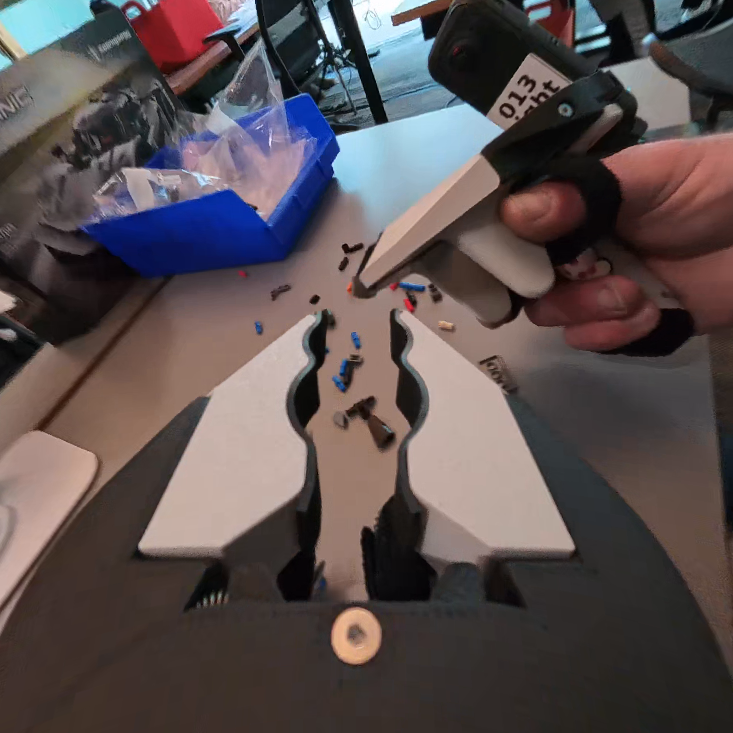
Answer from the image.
| depth of the spot at pixel <62, 98> | 49.9 centimeters |
| point-to-point distance the spot at pixel <62, 98>–the spot at pixel <271, 22> | 194.0 centimeters |
| more distant of the spot at pixel <227, 487> / the spot at pixel <578, 173> | the spot at pixel <578, 173> |
| the spot at pixel <271, 22> camera depth | 190.9 centimeters |
| the spot at pixel <289, 33> distance from lens | 201.8 centimeters |
| closest between the spot at pixel <313, 27> and the spot at pixel <560, 533> | the spot at pixel <560, 533> |
